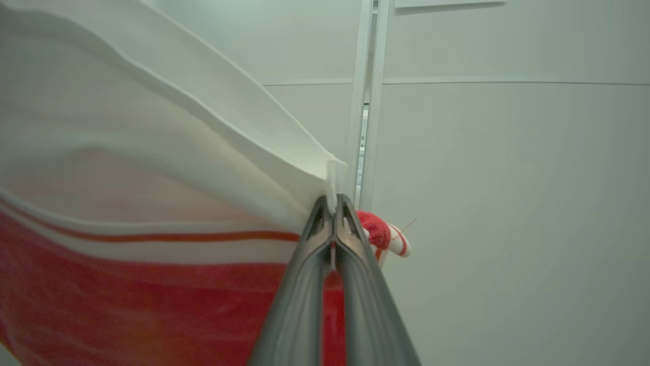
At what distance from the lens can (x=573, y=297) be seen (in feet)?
1.477

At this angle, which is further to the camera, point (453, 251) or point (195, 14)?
point (195, 14)

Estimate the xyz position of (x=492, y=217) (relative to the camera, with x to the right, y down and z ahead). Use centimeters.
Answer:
(34.8, 7.6, 51.5)

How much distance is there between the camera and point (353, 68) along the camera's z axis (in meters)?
0.613

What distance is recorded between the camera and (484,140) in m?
0.537

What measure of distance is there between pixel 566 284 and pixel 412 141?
1.347 feet

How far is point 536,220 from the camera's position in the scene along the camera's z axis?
0.487m

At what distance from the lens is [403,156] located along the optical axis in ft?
1.921

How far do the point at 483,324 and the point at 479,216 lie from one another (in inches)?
8.53

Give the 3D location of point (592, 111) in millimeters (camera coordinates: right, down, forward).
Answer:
(536, -139, 476)

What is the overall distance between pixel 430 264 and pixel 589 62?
53.4 cm

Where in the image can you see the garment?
(152, 168)

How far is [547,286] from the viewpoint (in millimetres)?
468

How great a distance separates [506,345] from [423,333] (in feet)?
0.504

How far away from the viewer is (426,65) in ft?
1.912

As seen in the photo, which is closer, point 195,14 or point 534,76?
point 534,76

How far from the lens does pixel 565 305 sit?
451 millimetres
